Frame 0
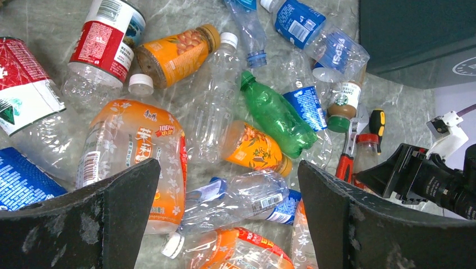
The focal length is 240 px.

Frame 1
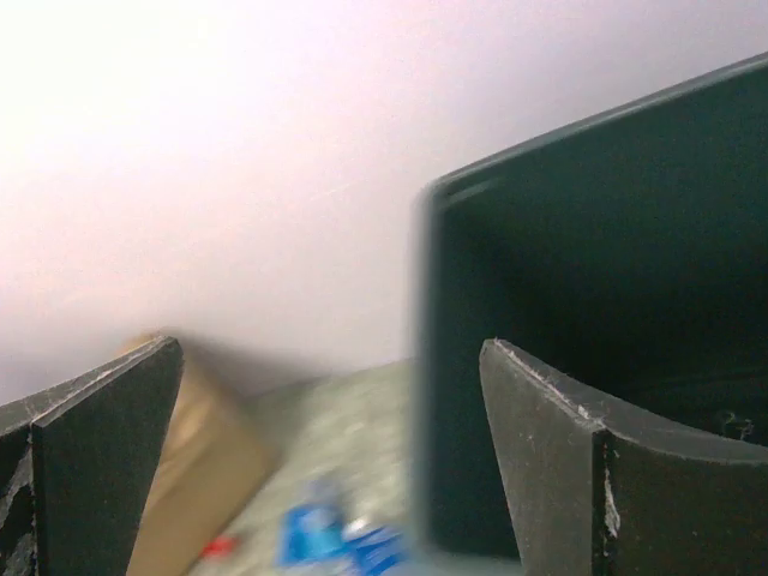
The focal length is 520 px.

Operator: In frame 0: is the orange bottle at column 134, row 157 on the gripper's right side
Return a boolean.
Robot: false
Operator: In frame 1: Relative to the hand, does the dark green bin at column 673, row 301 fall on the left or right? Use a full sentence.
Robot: The dark green bin at column 673, row 301 is positioned to the gripper's right.
